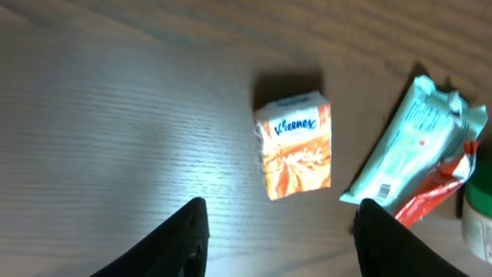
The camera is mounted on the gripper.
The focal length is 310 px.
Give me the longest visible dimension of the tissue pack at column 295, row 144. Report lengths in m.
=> 0.072 meters
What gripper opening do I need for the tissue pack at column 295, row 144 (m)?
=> 0.050 meters
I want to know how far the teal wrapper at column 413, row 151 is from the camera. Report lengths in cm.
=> 26.1 centimeters
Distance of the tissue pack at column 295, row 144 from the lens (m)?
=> 0.217 meters
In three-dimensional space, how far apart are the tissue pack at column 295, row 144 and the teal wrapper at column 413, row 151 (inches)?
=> 4.4 inches
